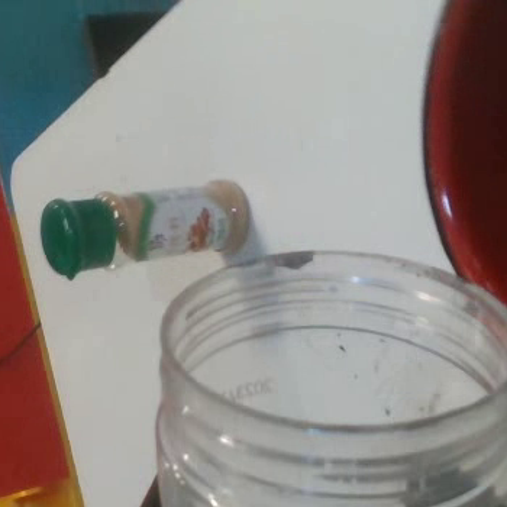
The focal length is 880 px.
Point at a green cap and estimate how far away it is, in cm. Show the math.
Location: (78, 228)
Edge pixels: (42, 239), (116, 239)
Size in the image = 116 - 42 = 74 px
Actual size ≈ 3.6 cm
Distance = focal length × actual size / size in the image = 880 × 3.6 / 74 = 42.8 cm
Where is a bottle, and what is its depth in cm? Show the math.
Location: (107, 231)
Edge pixels: (42, 241), (250, 214)
Size in the image = √((250 - 42)² + (241 - 214)²) = 210 px
Actual size ≈ 10.6 cm
Distance = focal length × actual size / size in the image = 880 × 10.6 / 210 = 44.4 cm
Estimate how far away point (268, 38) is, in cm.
40.7
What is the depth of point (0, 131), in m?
0.972
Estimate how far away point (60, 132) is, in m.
0.606
